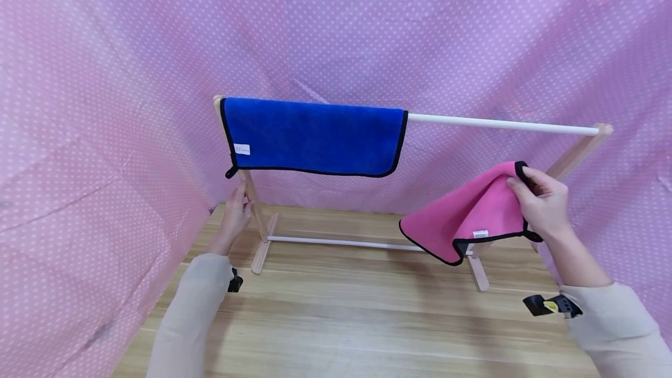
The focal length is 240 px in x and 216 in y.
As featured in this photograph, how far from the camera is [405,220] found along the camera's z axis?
0.55m

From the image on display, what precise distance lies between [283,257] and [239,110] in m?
0.45

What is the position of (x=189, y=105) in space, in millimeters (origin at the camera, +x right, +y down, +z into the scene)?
(-336, -208, 547)

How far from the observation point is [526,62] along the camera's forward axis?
1.374ft

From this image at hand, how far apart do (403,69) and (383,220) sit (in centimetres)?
47.6

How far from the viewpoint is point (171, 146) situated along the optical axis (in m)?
0.61

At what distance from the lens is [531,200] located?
1.100 ft

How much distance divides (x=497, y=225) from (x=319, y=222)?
48.7 cm

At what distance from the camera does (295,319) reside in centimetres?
55.1

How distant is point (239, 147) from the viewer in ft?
1.40

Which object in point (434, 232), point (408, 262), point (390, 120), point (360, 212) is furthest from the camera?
point (360, 212)

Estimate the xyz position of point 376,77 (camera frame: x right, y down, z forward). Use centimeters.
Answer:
(7.2, -24.1, 47.2)

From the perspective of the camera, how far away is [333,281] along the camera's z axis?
2.041 feet

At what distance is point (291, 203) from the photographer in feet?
2.63

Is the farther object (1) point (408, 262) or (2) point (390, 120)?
(1) point (408, 262)

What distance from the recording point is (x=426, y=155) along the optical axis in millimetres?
582

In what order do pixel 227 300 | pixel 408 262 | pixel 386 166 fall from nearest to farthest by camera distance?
pixel 386 166, pixel 227 300, pixel 408 262

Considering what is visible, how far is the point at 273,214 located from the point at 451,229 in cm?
52.0

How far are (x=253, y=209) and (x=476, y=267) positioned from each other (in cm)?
60.8

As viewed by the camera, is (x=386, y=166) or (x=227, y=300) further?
(x=227, y=300)

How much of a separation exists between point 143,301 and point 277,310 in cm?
28.0

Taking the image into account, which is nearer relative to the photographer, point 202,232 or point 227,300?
point 227,300

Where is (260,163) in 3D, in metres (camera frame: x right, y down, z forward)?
(-0.147, -0.055, 0.455)
